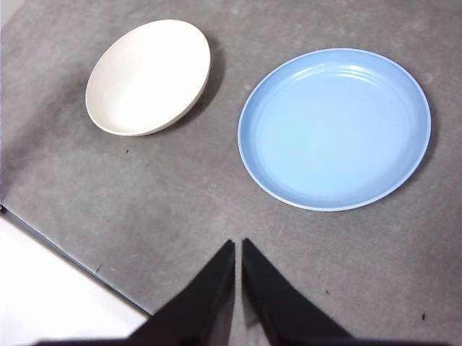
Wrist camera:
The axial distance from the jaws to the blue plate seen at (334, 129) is 25.8cm.
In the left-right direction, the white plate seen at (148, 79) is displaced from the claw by 13.4cm left.
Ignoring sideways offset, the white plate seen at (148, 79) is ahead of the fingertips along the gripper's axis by 40.7cm.
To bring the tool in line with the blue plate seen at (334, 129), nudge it right.
